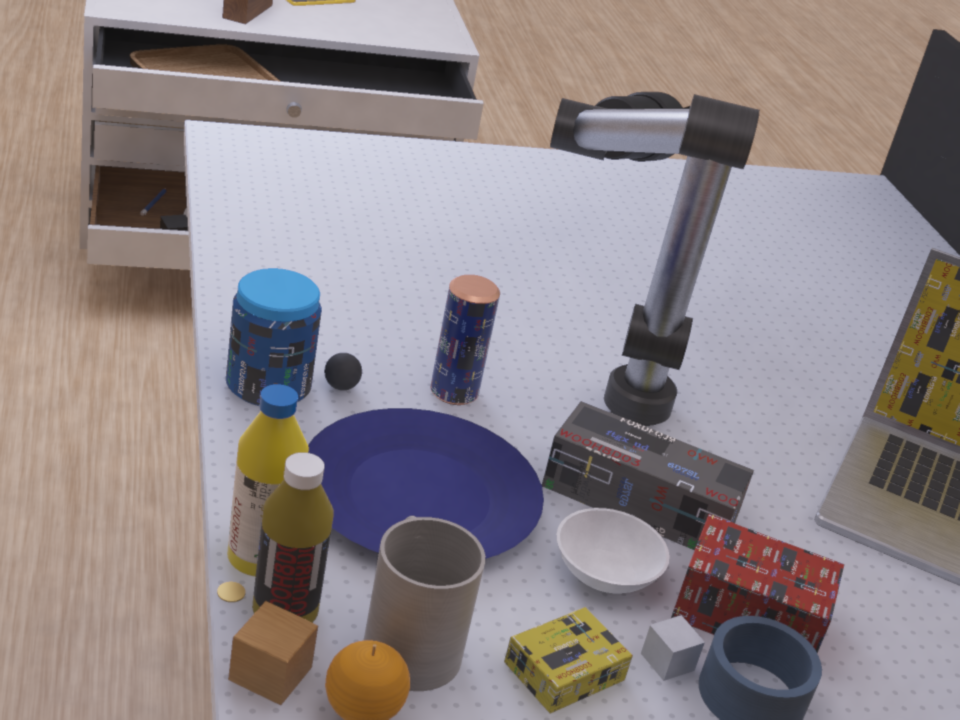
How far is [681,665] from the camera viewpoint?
1173 mm

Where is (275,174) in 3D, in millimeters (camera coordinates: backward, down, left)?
(-1836, -246, 271)

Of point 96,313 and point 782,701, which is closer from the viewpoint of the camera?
point 782,701

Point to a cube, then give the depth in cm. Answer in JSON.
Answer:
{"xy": [272, 653], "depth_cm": 105.4}

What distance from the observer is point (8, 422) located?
7.461ft

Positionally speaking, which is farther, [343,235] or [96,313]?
[96,313]

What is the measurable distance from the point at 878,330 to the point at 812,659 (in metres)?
0.71

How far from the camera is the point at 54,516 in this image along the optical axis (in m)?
2.11

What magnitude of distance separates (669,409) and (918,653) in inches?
14.59

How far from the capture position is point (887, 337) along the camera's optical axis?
5.758 feet

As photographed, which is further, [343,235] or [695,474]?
[343,235]

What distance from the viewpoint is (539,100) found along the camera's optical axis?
3860 mm

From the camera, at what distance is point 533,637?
1144 millimetres

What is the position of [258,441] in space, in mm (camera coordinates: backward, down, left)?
(-1127, 66, 180)

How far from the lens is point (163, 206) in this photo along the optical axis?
274.1 centimetres

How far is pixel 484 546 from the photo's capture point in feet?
4.12

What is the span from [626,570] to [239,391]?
426mm

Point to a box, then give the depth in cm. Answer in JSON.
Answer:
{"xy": [567, 659], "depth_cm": 113.0}

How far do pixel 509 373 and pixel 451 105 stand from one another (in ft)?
3.67
